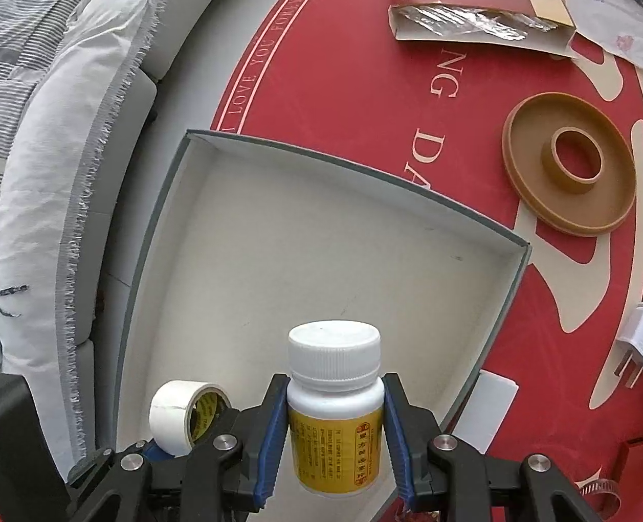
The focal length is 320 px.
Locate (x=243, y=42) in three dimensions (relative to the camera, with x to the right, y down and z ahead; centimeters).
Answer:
(-24.7, -69.2, 79.2)

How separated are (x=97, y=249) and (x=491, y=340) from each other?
919 millimetres

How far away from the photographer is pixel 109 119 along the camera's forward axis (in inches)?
22.89

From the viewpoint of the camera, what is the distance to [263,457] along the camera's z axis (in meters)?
0.068

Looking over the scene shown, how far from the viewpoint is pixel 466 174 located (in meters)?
0.153

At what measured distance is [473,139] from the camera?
153 millimetres

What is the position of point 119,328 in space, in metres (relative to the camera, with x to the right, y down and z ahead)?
(-0.677, 0.202, 0.882)

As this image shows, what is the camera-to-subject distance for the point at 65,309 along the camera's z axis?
0.607m

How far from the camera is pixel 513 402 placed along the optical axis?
132mm

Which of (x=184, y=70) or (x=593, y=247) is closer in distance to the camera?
(x=593, y=247)

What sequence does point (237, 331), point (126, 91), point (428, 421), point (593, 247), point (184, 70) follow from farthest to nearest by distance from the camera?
point (184, 70), point (126, 91), point (237, 331), point (593, 247), point (428, 421)

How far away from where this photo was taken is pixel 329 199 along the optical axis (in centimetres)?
17.7

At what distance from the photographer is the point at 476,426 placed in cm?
12.9

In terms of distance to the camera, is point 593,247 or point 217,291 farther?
point 217,291

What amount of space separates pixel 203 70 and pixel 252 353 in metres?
1.004

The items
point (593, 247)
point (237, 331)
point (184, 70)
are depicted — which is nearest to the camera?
point (593, 247)

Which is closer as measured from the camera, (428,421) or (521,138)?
(428,421)

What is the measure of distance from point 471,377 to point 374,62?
19.4cm

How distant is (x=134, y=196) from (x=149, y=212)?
118mm

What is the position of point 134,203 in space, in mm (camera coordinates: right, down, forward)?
(-608, -204, 892)

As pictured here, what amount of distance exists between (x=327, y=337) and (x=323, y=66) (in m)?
0.187

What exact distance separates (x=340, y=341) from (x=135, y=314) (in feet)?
0.566

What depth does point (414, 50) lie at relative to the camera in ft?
0.555
